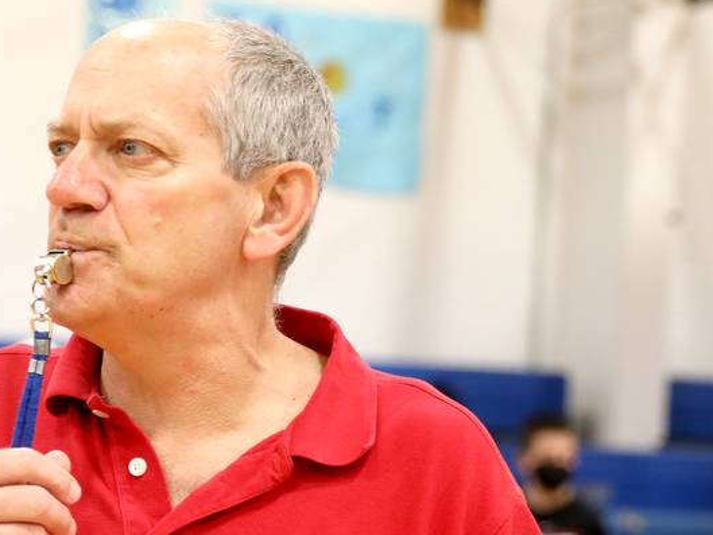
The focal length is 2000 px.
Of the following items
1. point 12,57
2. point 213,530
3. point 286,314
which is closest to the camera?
point 213,530

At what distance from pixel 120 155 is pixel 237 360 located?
229 millimetres

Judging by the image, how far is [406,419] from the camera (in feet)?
6.06

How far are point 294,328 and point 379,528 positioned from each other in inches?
13.1

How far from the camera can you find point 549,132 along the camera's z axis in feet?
27.8

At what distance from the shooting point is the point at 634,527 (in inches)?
282

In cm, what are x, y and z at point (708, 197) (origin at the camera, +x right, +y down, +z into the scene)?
(150, -29, 879)

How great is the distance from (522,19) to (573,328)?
1285 mm

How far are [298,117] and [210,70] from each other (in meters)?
0.11

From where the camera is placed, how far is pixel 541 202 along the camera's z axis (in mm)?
8450

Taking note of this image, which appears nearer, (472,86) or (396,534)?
(396,534)

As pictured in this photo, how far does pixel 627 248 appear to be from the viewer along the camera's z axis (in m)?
8.10

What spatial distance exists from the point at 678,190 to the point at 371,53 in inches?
60.3

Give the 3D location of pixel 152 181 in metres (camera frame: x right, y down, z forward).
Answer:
(-0.18, -0.08, 1.80)

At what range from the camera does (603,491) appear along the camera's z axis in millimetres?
7272

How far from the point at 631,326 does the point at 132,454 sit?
6.40 m

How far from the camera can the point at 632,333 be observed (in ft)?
26.5

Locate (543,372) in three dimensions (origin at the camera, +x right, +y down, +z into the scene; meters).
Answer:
(0.75, 0.42, 8.07)

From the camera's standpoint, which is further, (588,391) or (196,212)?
(588,391)

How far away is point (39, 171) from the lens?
7.34 metres

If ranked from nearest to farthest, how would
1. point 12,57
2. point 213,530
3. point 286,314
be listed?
point 213,530 < point 286,314 < point 12,57

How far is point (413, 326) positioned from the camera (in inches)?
319

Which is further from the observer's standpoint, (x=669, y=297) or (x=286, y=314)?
(x=669, y=297)
